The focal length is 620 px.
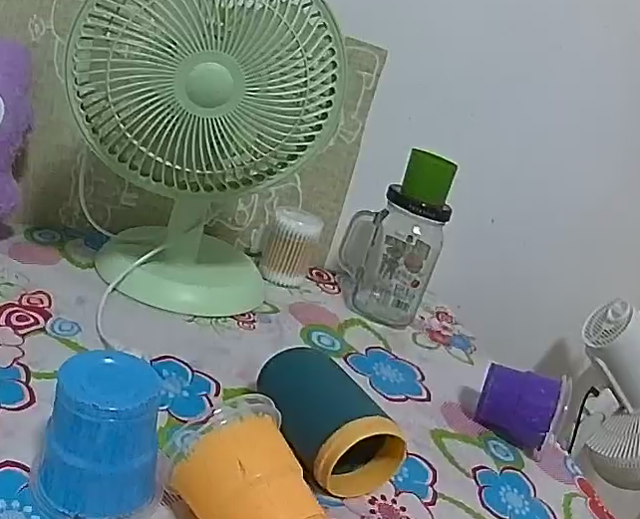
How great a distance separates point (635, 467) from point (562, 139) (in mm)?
470

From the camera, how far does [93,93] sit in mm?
440

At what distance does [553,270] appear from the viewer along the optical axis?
0.92m

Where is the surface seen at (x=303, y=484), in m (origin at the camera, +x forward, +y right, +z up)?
(0.302, -0.006, -0.115)

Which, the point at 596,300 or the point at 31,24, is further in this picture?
the point at 596,300

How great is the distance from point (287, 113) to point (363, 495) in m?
0.29

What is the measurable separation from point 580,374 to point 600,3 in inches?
24.55

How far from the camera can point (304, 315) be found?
0.63 metres

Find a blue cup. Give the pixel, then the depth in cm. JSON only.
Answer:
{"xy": [103, 446], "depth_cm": 27.2}

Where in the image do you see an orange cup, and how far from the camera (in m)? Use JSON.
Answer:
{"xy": [250, 492], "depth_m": 0.285}

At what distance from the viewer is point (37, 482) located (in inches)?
11.31

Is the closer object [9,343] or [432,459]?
[9,343]

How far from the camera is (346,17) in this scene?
67.2 centimetres

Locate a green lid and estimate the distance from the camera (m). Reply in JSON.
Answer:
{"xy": [428, 177], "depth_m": 0.636}

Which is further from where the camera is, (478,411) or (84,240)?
(84,240)

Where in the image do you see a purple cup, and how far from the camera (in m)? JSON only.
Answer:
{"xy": [519, 403], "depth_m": 0.515}

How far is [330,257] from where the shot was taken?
2.568 feet

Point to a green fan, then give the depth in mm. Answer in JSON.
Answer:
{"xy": [201, 114], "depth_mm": 446}

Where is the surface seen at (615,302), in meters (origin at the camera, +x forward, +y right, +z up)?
(0.847, 0.450, -0.041)

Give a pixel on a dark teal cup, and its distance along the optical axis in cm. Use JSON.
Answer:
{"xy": [329, 423], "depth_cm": 37.5}

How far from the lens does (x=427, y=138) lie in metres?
0.77

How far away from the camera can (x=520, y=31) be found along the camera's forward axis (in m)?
0.74

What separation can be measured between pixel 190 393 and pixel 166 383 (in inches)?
0.82
